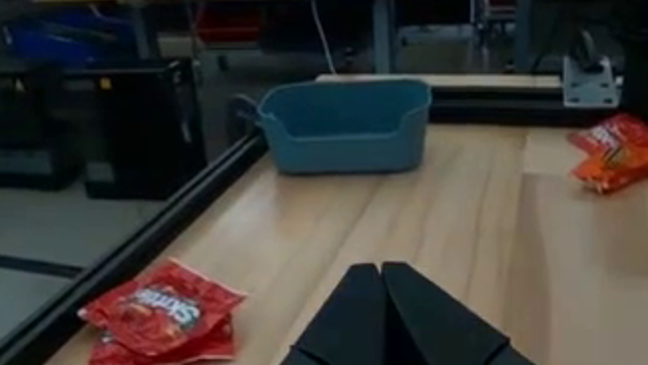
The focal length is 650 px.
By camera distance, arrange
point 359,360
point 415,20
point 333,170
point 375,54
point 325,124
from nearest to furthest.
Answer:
point 359,360 < point 333,170 < point 325,124 < point 375,54 < point 415,20

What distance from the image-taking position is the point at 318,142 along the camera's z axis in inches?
22.46

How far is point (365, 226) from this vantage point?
49.6 cm

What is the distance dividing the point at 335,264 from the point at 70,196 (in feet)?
8.33

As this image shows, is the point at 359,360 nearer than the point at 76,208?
Yes

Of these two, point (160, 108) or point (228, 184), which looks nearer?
point (228, 184)

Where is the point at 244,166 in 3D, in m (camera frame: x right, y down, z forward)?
(-0.076, -0.015, 0.614)

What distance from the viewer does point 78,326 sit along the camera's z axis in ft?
1.31

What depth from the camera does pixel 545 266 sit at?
426mm

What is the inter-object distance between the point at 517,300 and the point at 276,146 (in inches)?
10.64

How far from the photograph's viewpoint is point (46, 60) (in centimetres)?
282.3

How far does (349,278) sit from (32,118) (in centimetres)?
294.6

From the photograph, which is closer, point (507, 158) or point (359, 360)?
point (359, 360)

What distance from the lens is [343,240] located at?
1.572ft

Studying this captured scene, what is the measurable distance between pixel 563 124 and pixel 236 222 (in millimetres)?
345

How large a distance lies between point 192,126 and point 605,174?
2.23 m

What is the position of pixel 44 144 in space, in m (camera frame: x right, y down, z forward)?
(-1.218, -0.165, 2.784)

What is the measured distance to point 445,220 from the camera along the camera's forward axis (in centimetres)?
49.3

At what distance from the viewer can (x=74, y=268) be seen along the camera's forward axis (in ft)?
7.14

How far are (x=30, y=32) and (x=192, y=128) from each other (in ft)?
4.20

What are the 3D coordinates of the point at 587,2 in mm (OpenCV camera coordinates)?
(1204, -823, 2971)

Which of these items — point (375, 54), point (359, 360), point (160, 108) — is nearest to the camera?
point (359, 360)

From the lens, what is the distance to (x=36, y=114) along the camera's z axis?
2.73 metres
